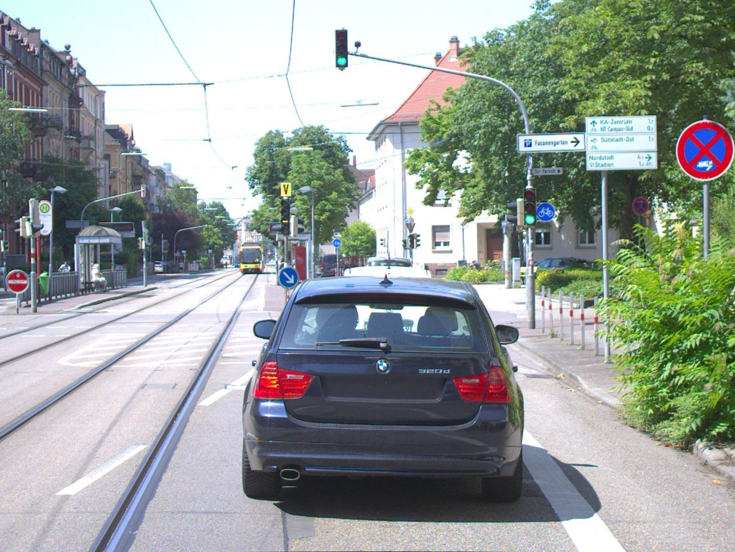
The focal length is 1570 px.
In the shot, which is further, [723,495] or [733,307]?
[733,307]

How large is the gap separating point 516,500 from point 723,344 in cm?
460

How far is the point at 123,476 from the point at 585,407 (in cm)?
774

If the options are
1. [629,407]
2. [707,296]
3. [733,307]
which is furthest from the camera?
[629,407]

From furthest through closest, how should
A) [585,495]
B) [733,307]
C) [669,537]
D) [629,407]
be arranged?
[629,407] → [733,307] → [585,495] → [669,537]

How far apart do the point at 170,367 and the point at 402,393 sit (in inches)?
519

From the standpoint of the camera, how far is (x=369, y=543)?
8.58m

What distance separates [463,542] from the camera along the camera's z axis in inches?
343

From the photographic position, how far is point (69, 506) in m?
9.75

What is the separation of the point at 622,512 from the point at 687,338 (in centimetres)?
465

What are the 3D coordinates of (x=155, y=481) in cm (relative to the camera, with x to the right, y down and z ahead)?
(-149, 144, 1113)

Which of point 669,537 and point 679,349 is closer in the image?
point 669,537

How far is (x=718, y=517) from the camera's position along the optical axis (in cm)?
984

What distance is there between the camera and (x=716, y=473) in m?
12.3

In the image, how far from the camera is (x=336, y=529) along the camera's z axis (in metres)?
9.05

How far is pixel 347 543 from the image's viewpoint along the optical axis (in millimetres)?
8573

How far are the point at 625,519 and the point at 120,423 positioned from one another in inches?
244

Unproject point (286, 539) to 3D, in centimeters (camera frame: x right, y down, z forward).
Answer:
(-44, 143, 860)

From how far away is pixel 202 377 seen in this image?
66.1ft

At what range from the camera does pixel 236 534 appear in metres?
8.79

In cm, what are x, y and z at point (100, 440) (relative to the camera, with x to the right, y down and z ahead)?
(-226, 138, 1331)

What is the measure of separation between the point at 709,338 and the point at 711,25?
2668 centimetres

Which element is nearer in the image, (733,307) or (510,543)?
(510,543)
